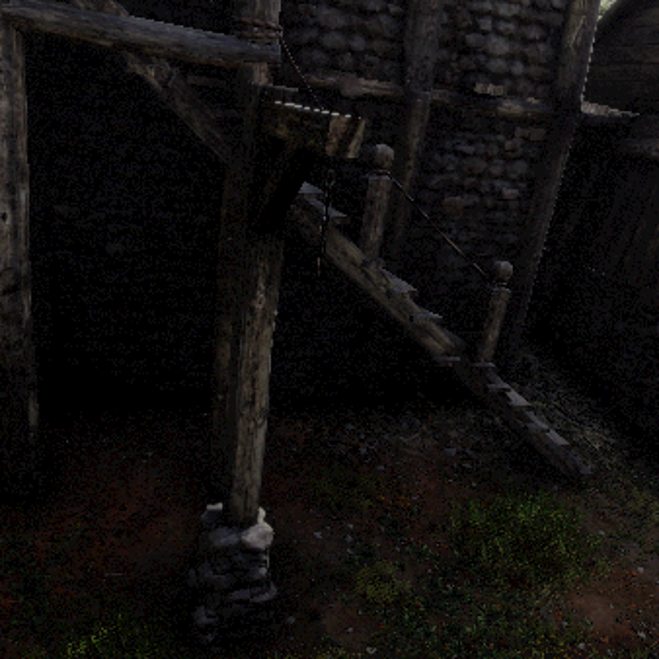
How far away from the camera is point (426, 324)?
809 cm

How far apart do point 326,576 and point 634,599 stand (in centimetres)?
390

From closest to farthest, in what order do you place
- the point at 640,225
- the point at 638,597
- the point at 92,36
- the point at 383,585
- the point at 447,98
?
the point at 92,36 → the point at 383,585 → the point at 638,597 → the point at 447,98 → the point at 640,225

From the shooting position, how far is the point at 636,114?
13.2 m

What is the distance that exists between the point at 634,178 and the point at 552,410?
4.80 metres

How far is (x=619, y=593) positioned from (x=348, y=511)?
355 centimetres

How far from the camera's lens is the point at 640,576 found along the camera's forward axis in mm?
7824

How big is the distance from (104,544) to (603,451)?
26.8ft

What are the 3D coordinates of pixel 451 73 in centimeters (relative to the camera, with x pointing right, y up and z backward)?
(168, 344, -952)

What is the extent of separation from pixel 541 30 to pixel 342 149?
7646 millimetres

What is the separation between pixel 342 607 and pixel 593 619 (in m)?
3.02

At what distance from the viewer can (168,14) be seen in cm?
835

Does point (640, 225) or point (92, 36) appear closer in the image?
point (92, 36)

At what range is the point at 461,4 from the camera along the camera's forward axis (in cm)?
930

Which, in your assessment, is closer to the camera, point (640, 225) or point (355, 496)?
point (355, 496)

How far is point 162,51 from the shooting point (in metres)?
6.37

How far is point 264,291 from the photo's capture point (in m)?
4.88

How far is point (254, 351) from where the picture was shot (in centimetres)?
501

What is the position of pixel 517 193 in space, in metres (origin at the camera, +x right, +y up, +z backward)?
(2.92, 2.00, -10.31)

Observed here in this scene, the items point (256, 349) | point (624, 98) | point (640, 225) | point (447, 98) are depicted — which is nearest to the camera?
point (256, 349)

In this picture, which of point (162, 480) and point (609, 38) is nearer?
point (162, 480)

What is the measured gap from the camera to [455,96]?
955cm

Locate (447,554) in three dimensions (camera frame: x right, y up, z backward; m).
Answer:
(1.51, -2.91, -7.64)
